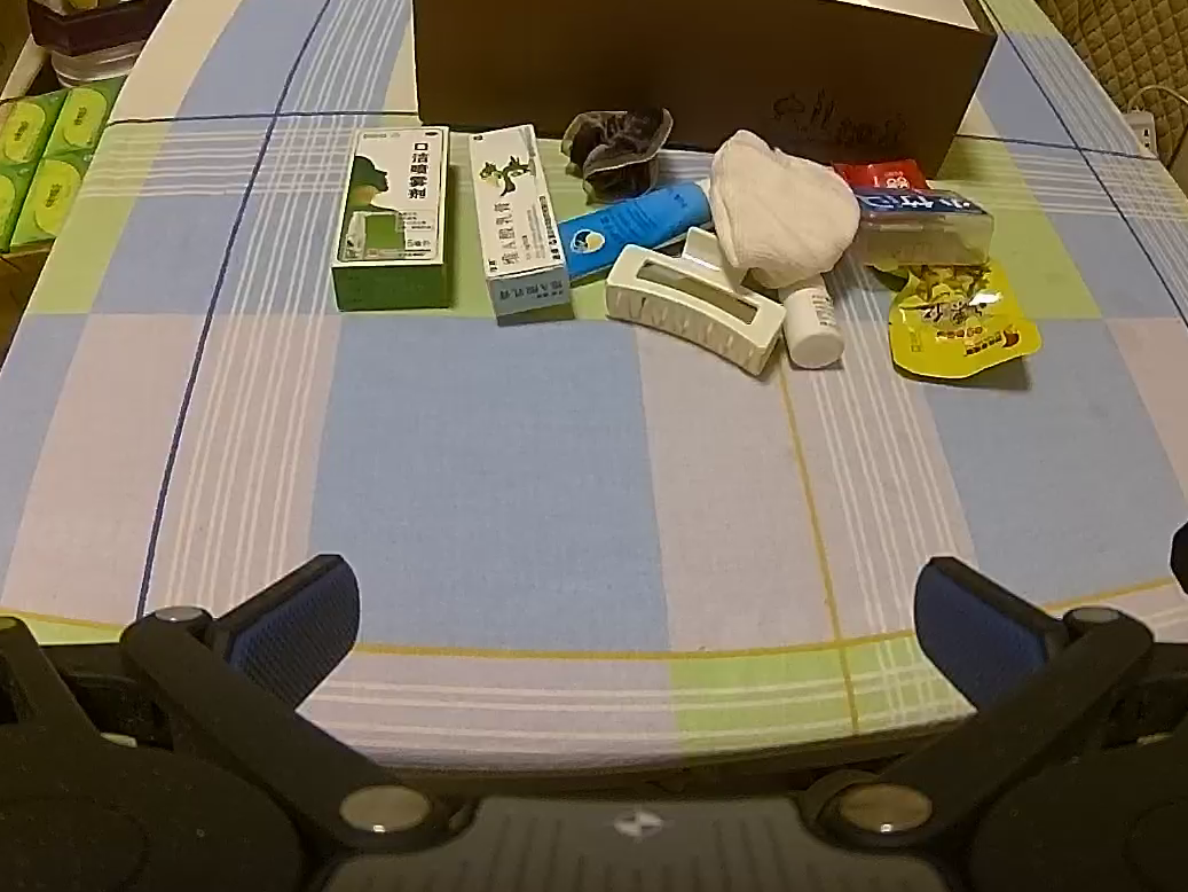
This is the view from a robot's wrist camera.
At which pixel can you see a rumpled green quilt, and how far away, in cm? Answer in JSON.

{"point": null, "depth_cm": null}

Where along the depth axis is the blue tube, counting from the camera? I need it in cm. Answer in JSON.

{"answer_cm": 45.9}

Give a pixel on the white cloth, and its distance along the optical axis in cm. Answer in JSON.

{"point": [781, 209], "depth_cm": 41.6}

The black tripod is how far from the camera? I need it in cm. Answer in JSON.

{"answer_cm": null}

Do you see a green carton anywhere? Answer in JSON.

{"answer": true}

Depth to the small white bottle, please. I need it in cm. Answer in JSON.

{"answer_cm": 41.0}

